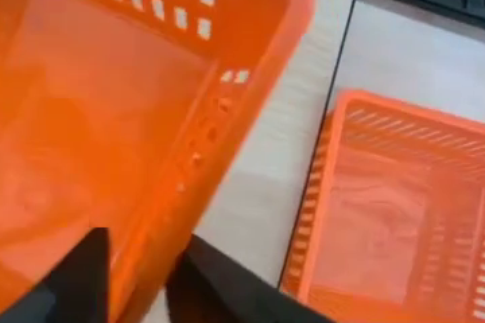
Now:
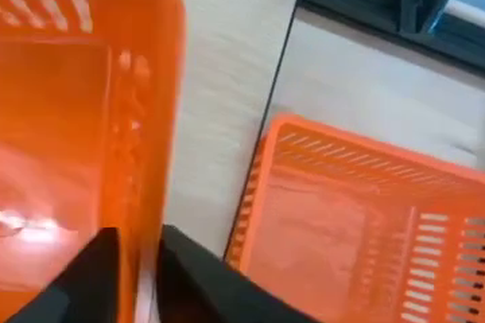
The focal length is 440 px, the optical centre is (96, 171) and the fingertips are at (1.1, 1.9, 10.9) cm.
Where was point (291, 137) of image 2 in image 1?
[358, 114]
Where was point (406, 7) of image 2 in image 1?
out of view
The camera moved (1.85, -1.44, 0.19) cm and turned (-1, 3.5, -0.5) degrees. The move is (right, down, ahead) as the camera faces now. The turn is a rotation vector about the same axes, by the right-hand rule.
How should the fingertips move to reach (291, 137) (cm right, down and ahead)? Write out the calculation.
Match in image 1: (358, 114)
Lens distortion: small
Without the rotation = (358, 114) rotated by (1, -3.5, 0.5) degrees = (324, 110)
Disparity in x = 324 - 291 = 33 px
Pixels from centre = 324 - 96 = 228 px
Depth = (focal length * move right - pixels from centre * move ahead) / disparity = (440 * 1.85 - 228 * 0.19) / 33 = (814 - 43.32) / 33 = 770.68 / 33 = 23.4 cm
Right of the camera = (x - centre x) * depth / focal length = (291 - 96) * 23.4 / 440 = 10.4 cm
Down from the camera = (y - centre y) * depth / focal length = (137 - 171) * 23.4 / 440 = -1.8 cm
From the fingertips = (right, down, depth) - fingertips = (10.4, -1.8, 23.4) - (1.1, 1.9, 10.9) = (9.3, -3.7, 12.5) cm
Would closing now pinch that exact spot? no
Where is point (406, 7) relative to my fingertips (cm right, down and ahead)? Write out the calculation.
Match in image 1: out of view, so can't triangulate
Estimated depth: about 26.7 cm
Right of the camera: about 19.1 cm
Down from the camera: about -10.1 cm
From the fingertips = (right, down, depth) - fingertips = (19.1, -10.1, 26.7) - (1.1, 1.9, 10.9) = (18.0, -12.0, 15.8) cm
Would closing now pinch that exact spot? no
